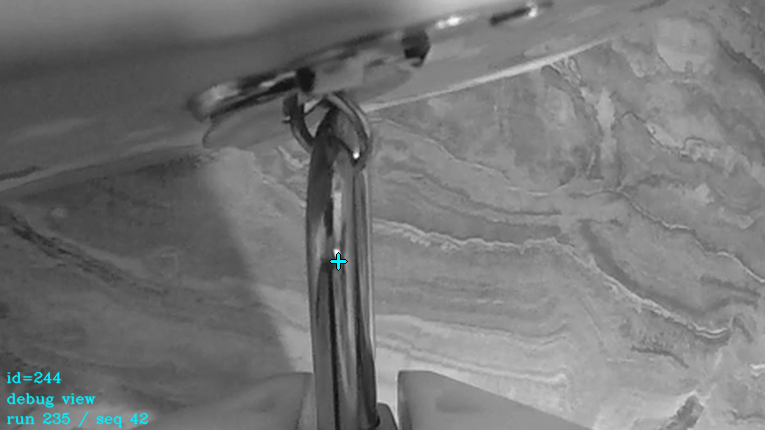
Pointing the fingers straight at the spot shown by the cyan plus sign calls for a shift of 0.1cm to the left and 3.8cm up.
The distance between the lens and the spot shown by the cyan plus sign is 6.0cm.
